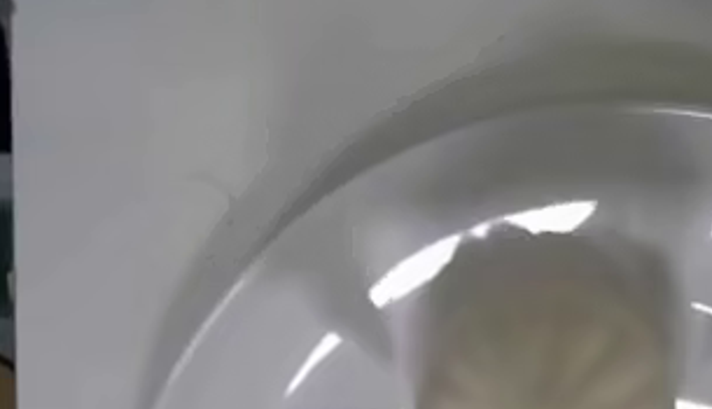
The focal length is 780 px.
Which is the more distant of the surface at (554, 246) and the surface at (117, 328)?
A: the surface at (117, 328)
B: the surface at (554, 246)
A

please estimate depth for the surface at (3, 386)
A: 110.6 cm
B: 204.3 cm
A

What's the distance from my viewpoint to the surface at (309, 106)?
A: 45.2 cm
B: 26.3 cm
B

